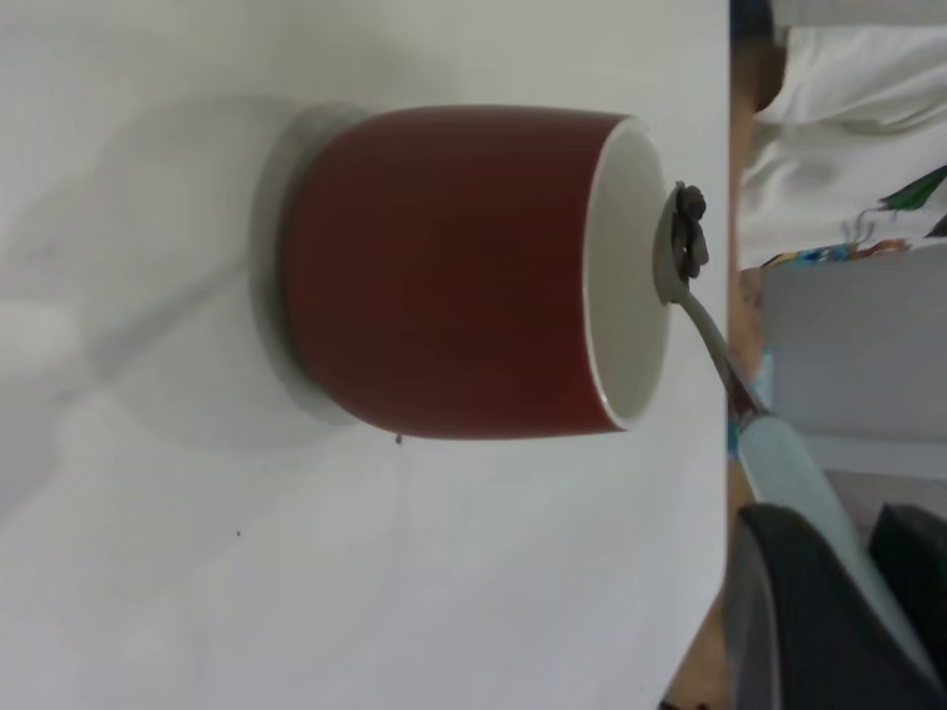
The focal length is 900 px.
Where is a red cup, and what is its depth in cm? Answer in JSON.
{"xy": [471, 299], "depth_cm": 20.7}
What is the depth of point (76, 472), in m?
0.192
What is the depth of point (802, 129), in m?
1.066
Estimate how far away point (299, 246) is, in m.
0.226
